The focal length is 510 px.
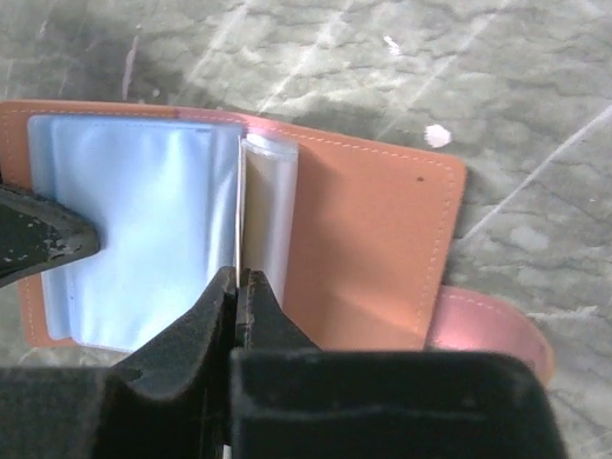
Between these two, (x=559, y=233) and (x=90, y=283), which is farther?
(x=90, y=283)

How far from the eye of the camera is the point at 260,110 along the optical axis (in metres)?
0.175

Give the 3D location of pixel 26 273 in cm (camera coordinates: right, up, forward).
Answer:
(-10.0, -1.6, 17.4)

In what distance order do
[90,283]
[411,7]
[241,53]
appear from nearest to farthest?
1. [411,7]
2. [241,53]
3. [90,283]

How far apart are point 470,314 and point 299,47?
0.101 metres

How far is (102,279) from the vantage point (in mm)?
195

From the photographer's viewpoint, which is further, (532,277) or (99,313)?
(99,313)

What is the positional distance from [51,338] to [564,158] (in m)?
0.203

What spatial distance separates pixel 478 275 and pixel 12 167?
15.9cm

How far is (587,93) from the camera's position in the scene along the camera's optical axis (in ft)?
0.457

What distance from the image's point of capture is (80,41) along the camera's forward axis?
19.8 centimetres

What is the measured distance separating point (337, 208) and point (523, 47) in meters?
0.069

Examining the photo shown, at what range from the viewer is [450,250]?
0.536 feet

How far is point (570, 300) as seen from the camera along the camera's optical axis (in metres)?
0.154

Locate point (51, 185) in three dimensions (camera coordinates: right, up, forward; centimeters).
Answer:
(-9.1, 1.6, 17.4)

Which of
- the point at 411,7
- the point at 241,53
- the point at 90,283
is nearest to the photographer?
the point at 411,7

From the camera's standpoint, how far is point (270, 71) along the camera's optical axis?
0.560 ft

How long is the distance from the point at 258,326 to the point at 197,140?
0.091 metres

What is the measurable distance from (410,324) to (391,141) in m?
0.059

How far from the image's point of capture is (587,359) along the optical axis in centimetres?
15.7

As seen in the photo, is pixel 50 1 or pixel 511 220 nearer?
pixel 511 220

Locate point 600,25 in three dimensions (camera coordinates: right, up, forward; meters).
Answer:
(0.075, 0.052, 0.134)

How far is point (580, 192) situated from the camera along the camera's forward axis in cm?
14.6
